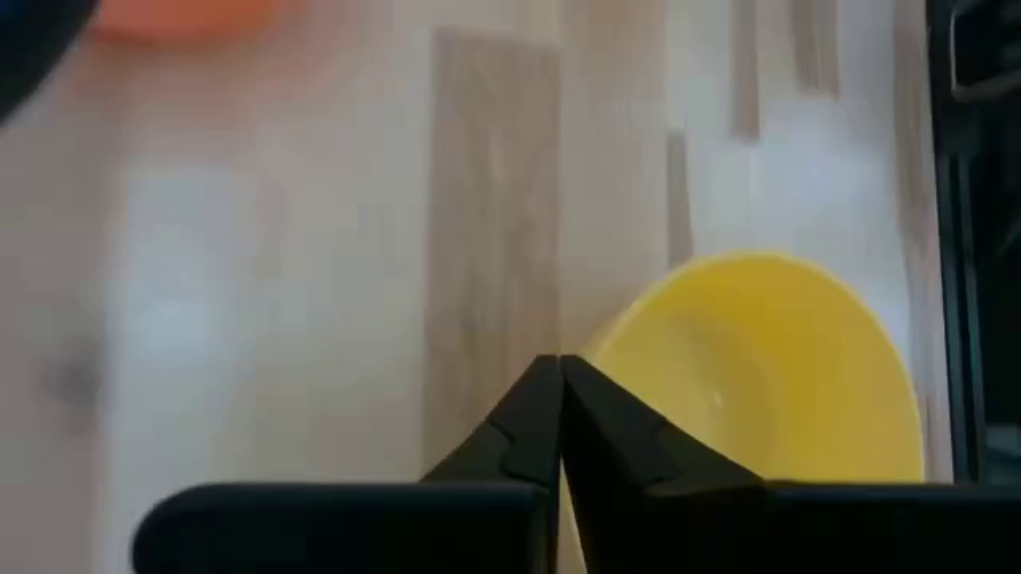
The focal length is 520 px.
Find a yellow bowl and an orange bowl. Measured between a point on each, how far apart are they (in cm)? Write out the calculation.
Yellow bowl: at (750, 348), depth ~ 20.0 cm
Orange bowl: at (122, 23), depth ~ 15.2 cm
Difference across the image ~ 23.2 cm
Depth difference = 20.0 - 15.2 = 4.8 cm
Distance = sqrt(difference across the image**2 + depth difference**2) = sqrt(23.2**2 + 4.8**2) = 23.7 cm
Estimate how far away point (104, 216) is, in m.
0.151
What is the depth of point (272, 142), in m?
0.165
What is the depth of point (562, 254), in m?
0.190
